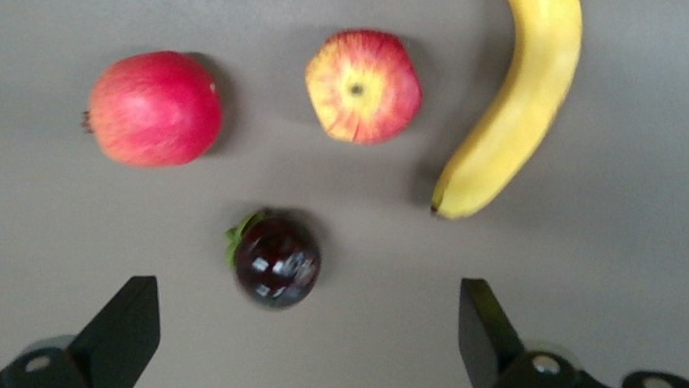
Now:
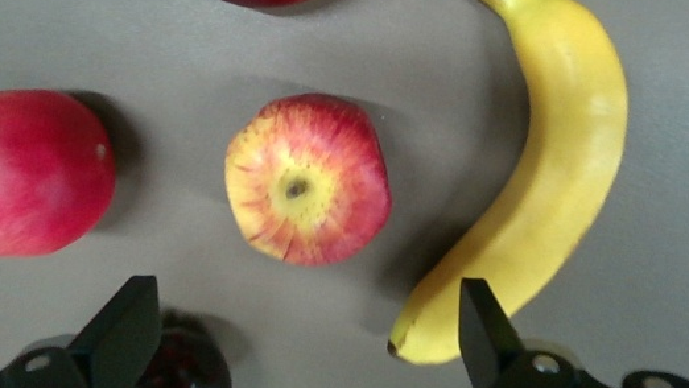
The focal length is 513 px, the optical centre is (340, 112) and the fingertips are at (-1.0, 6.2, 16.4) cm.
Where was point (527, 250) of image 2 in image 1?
[522, 121]
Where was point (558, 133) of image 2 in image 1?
[534, 36]
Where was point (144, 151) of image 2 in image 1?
[238, 90]
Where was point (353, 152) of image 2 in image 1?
[392, 60]
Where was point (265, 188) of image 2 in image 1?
[337, 90]
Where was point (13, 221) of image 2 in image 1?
[169, 135]
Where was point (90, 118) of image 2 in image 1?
[202, 67]
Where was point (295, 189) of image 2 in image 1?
[356, 89]
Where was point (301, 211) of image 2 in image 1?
[362, 103]
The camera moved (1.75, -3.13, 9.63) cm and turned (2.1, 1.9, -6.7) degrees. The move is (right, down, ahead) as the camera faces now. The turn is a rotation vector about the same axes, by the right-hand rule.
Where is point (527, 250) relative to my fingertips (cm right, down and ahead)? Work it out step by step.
Match in image 1: (522, 121)
Lens distortion: small
With the camera's turn undone = (522, 121) rotated by (-2.1, -1.9, 6.7) degrees = (500, 160)
Disparity in y = 160 − 250 = -90 px
Pixels from centre = 160 − 112 = 48 px
Depth = (focal length × move down − pixels from centre × move ahead) / disparity = (513 × (-3.13) − 48 × 9.63) / (-90) = (-1605.69 − 462.24) / (-90) = -2067.93 / (-90) = 23.0 cm
Right of the camera = (x − centre x) × depth / focal length = (527 − 340) × 23.0 / 513 = 8.4 cm
Down from the camera = (y − centre y) × depth / focal length = (250 − 112) × 23.0 / 513 = 6.2 cm
From the fingertips = (right, down, depth) − fingertips = (8.4, 6.2, 23.0) − (-1.0, 6.2, 16.4) = (9.4, 0.0, 6.6) cm
Between the fingers? no
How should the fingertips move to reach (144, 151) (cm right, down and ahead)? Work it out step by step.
Match in image 1: (238, 90)
Lens distortion: small
With the camera's turn undone = (238, 90) rotated by (-2.1, -1.9, 6.7) degrees = (223, 96)
Disparity in x = 223 − 144 = 79 px
Pixels from centre = 223 − 340 = -117 px
Depth = (focal length × move right − pixels from centre × move ahead) / disparity = (513 × 1.75 − (-117) × 9.63) / 79 = (897.75 − (-1126.71)) / 79 = 2024.46 / 79 = 25.6 cm
Right of the camera = (x − centre x) × depth / focal length = (144 − 340) × 25.6 / 513 = -9.8 cm
Down from the camera = (y − centre y) × depth / focal length = (151 − 112) × 25.6 / 513 = 1.9 cm
From the fingertips = (right, down, depth) − fingertips = (-9.8, 1.9, 25.6) − (-1.0, 6.2, 16.4) = (-8.8, -4.3, 9.2) cm
Between the fingers? no
